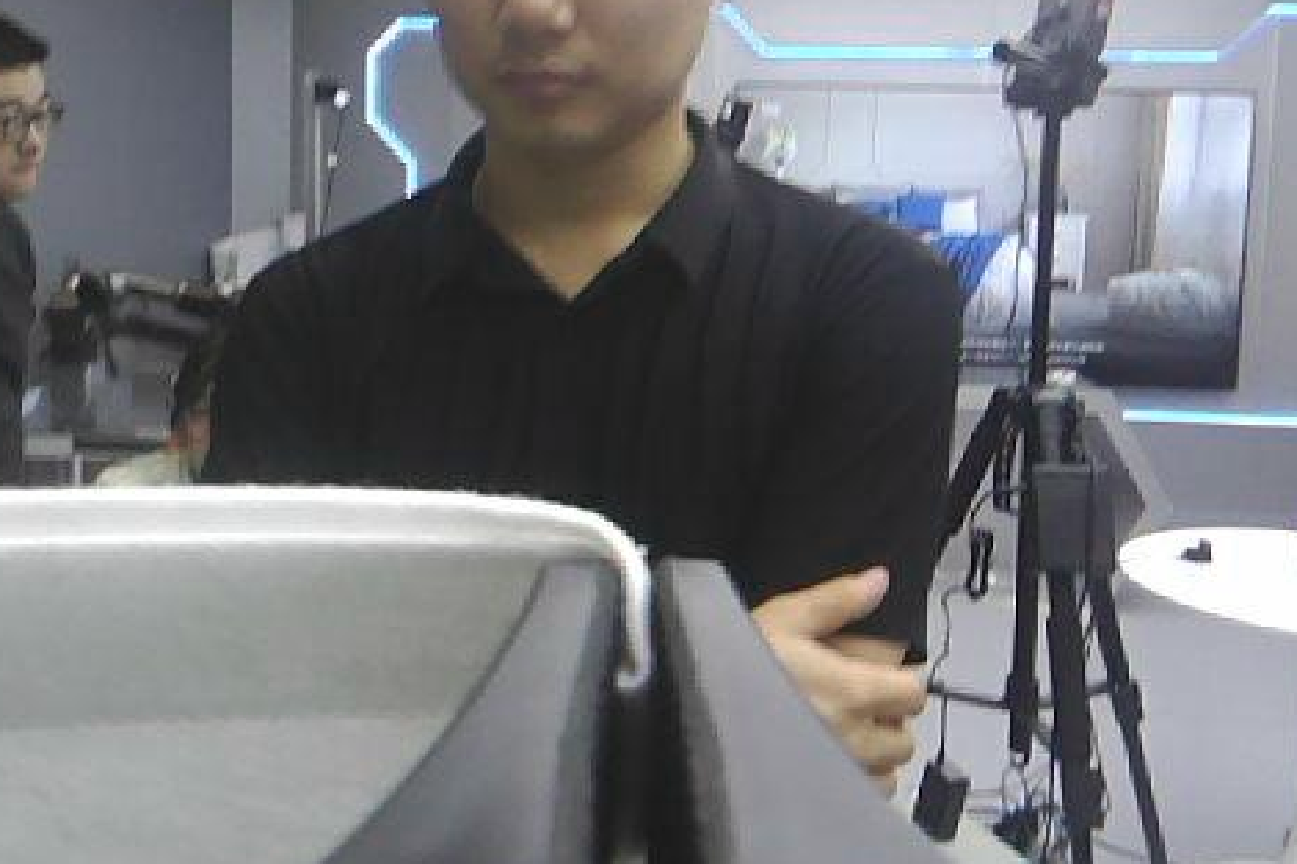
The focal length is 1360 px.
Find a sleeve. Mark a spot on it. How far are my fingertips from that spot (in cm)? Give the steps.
Where the fingertips would meet: at (633, 656), depth ~ 12.2 cm
Sleeve: at (862, 459), depth ~ 64.3 cm
Forward = object depth - fingertip depth = 64.3 - 12.2 = 52.1 cm
Right of the fingertips ~ 11.4 cm
Down from the fingertips ~ 4.4 cm
Total distance = sqrt(forward**2 + right**2 + down**2) = sqrt(52.1**2 + 11.4**2 + 4.4**2) = 53.5 cm
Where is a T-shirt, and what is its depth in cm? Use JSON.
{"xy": [740, 396], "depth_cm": 64.6}
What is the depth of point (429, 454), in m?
0.645
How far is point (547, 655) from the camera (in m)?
0.098
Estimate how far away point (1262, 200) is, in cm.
432.7
